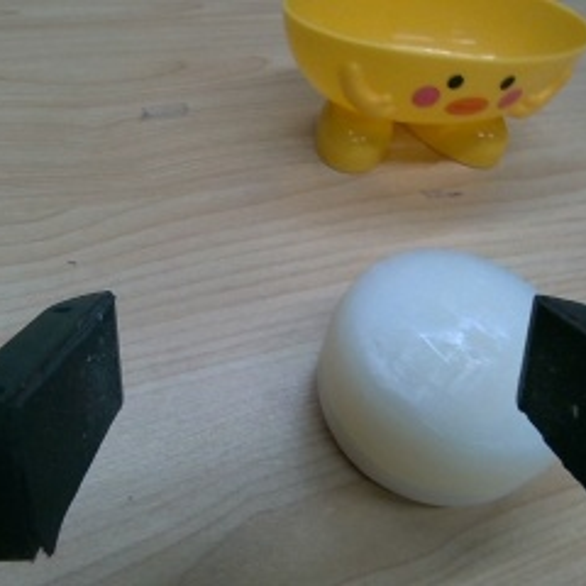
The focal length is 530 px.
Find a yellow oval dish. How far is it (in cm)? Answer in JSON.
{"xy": [443, 67], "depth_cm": 18.0}
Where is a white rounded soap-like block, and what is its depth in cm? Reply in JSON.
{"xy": [421, 357], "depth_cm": 12.6}
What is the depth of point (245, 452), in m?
0.144
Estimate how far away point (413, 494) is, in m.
0.131
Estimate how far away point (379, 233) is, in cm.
20.4
